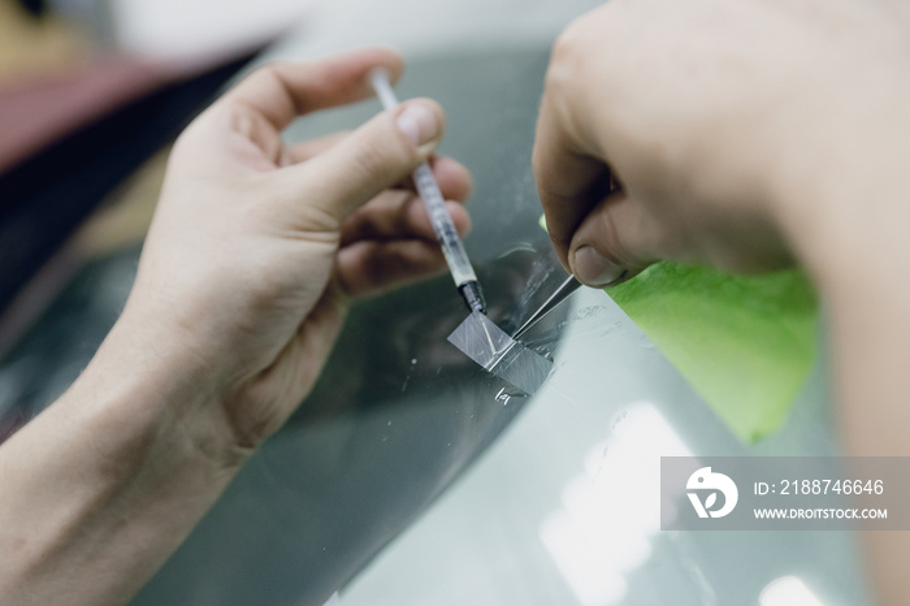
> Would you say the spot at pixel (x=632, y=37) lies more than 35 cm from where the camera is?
no
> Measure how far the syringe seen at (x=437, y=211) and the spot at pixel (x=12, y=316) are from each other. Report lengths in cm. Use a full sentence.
The actual distance between the syringe seen at (x=437, y=211) and the spot at pixel (x=12, y=316) is close to 20.2 cm.
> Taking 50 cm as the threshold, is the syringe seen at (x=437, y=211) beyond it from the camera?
no
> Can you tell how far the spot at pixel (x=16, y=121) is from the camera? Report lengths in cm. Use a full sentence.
The z-distance from the camera to the spot at pixel (x=16, y=121) is 37.8 cm.
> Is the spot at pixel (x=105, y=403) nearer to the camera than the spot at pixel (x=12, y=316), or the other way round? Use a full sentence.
Between the spot at pixel (x=12, y=316) and the spot at pixel (x=105, y=403), the lens is nearest to the spot at pixel (x=105, y=403).
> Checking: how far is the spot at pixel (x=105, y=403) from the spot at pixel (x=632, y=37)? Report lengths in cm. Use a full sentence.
From the spot at pixel (x=105, y=403) to the spot at pixel (x=632, y=37) it is 20.3 cm.
